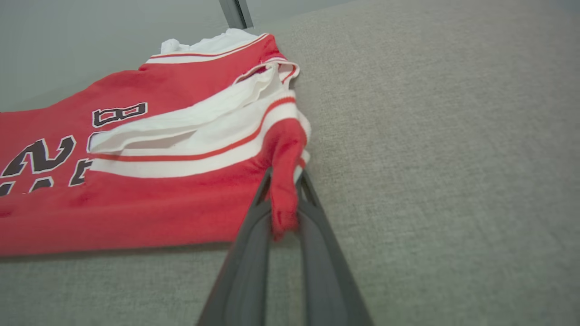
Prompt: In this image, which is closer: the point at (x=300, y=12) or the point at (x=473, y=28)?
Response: the point at (x=473, y=28)

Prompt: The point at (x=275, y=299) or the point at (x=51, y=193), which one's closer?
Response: the point at (x=275, y=299)

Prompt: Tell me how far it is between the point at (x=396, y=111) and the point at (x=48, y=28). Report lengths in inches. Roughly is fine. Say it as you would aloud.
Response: thirty-six inches

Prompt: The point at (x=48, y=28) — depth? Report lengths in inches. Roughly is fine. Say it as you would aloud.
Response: twenty-two inches

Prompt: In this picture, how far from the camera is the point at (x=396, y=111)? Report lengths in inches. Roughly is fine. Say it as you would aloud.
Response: six inches

